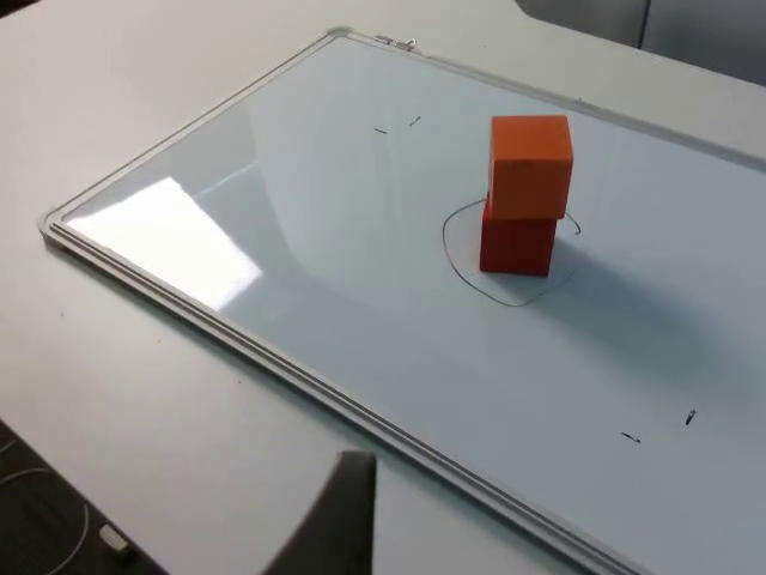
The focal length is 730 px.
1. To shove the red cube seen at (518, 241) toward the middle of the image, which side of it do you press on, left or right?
right
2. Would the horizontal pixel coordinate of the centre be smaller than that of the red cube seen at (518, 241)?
yes
